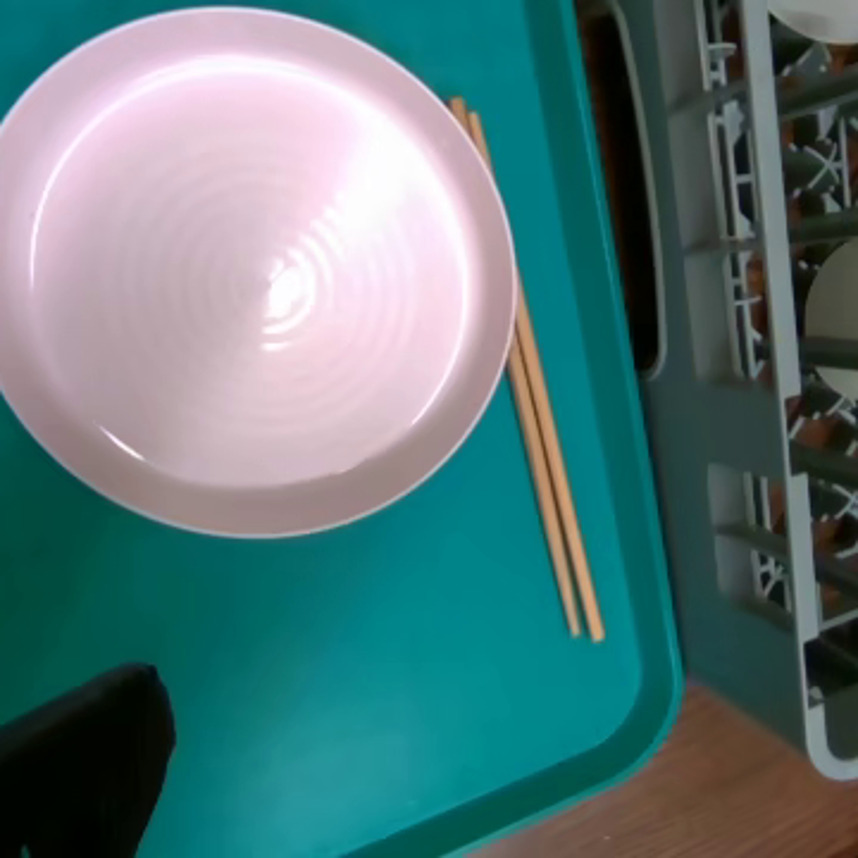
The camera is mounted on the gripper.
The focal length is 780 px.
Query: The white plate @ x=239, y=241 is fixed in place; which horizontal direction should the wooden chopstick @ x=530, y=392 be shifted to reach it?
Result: left
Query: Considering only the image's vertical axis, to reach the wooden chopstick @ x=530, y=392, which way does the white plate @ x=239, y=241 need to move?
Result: down
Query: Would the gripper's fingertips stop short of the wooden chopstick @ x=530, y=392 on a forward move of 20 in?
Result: nope
